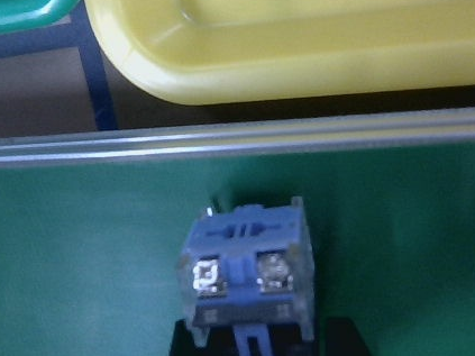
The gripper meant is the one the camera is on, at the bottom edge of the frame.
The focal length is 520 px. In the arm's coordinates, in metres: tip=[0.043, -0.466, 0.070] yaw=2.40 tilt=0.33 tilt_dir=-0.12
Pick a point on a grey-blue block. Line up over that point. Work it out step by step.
Grey-blue block: at (248, 270)
Where the gripper would land: (261, 350)
Gap right in the picture ~ 0.003 m
Gap up in the picture ~ 0.042 m
Picture right, in the arm's axes = (cos(yaw), sin(yaw)) = (cos(2.40), sin(2.40)) = (-0.737, 0.675)
Picture up, in the arm's axes = (-sin(yaw), cos(yaw)) = (-0.675, -0.737)
Move = gap right * picture right + gap up * picture up = 0.003 * (-0.737, 0.675) + 0.042 * (-0.675, -0.737) = (-0.031, -0.029) m
Goal = tip + move = (0.043, -0.466) + (-0.031, -0.029) = (0.012, -0.495) m
Distance to move = sqrt((-0.031)**2 + (-0.029)**2) = 0.042 m
Lined up already (within 0.02 m)? 0.042 >= 0.02, so no
